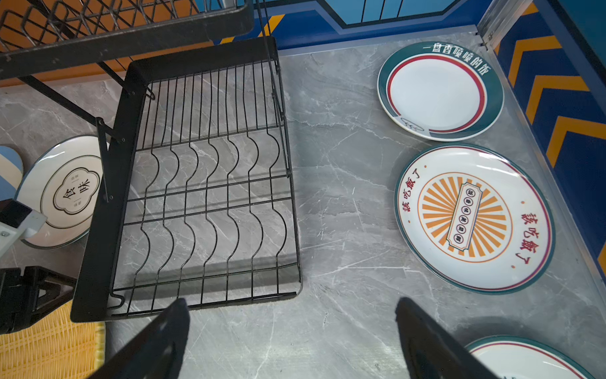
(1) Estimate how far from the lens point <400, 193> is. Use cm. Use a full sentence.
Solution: The range from the camera to point <400, 193> is 34.3 cm.
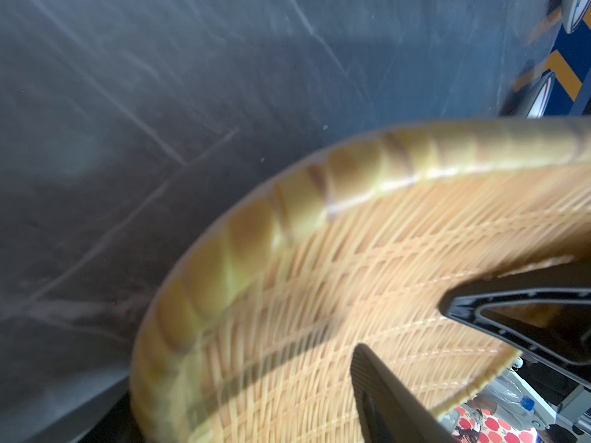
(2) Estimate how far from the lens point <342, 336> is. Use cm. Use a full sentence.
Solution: The range from the camera to point <342, 336> is 12.3 cm.
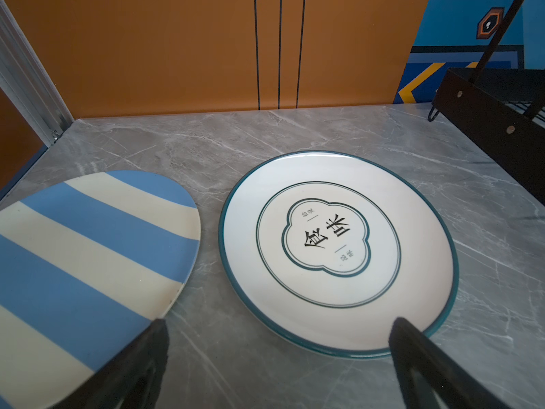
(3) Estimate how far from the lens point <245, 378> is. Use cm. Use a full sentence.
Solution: The range from the camera to point <245, 378> is 14.7 cm.
